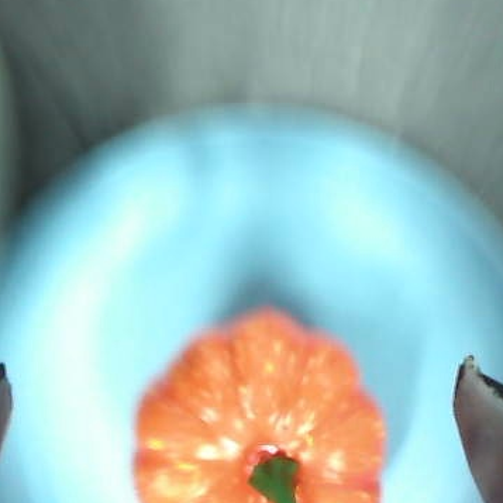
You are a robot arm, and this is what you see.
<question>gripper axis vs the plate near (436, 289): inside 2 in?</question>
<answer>Nope.</answer>
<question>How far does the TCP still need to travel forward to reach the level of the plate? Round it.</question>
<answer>Approx. 4 in.</answer>
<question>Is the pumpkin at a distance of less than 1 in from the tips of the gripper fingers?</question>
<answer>Nope.</answer>
